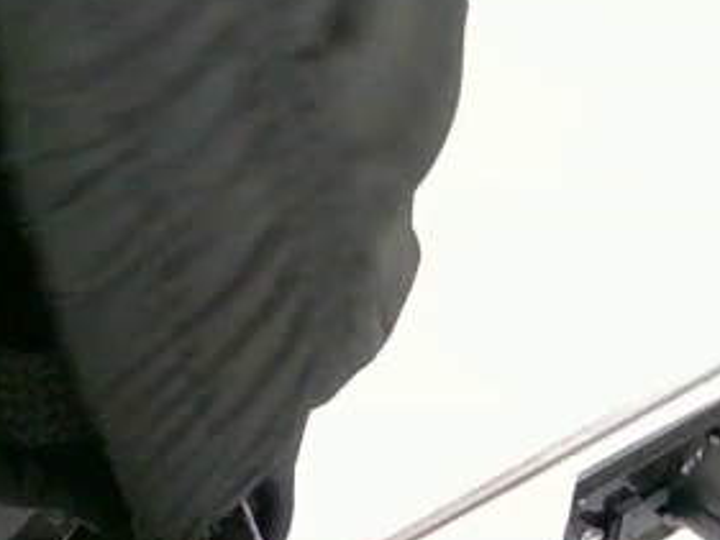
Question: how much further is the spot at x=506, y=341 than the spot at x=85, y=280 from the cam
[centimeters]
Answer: 34.5

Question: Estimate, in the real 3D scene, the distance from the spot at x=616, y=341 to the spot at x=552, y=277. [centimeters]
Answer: 8.0

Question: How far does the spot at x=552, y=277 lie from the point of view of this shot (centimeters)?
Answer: 44.7

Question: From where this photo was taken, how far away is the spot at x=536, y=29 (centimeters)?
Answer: 37.0

